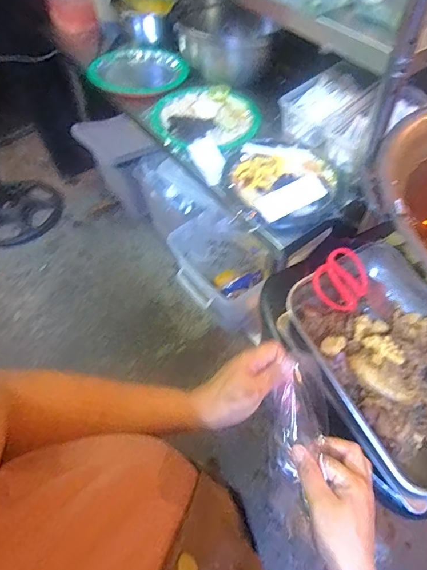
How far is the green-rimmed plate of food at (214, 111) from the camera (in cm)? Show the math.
Endpoints: (146, 117), (261, 118)
Physical size ≈ 28.1 cm
Size in pixels = √((261 - 146)² + (118 - 117)²) = 115 px
Focal length ≈ 370 px
Distance = focal length · physical size / size in pixels = 370 · 28.1 / 115 = 90.4 cm
